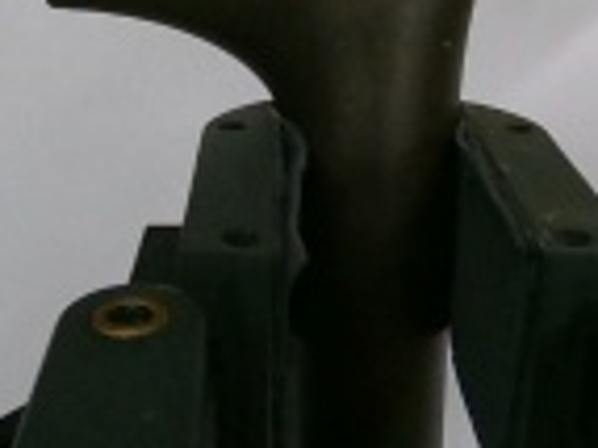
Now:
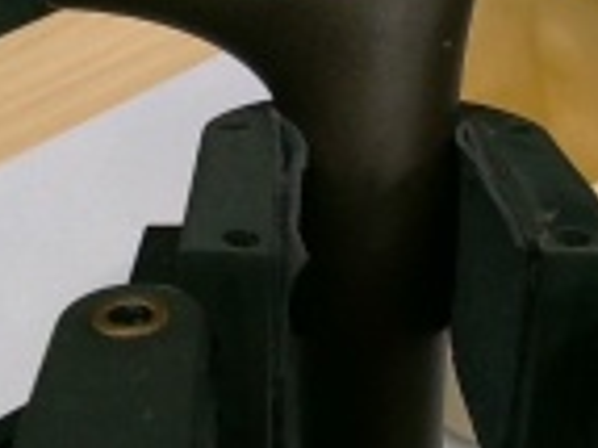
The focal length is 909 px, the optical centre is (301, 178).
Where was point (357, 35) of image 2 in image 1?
moved
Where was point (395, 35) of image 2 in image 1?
moved
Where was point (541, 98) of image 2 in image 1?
out of view
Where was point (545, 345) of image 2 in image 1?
on the gripper
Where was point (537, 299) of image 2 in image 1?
on the gripper
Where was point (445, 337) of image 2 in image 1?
on the gripper
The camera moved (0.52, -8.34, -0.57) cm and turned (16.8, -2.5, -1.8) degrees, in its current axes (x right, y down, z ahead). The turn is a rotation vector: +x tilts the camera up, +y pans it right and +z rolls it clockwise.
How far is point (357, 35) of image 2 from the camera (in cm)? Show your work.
Same point in image 1: it moved, so can't triangulate
Depth ~ 9.7 cm
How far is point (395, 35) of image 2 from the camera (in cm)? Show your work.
Same point in image 1: it moved, so can't triangulate
Depth ~ 9.7 cm
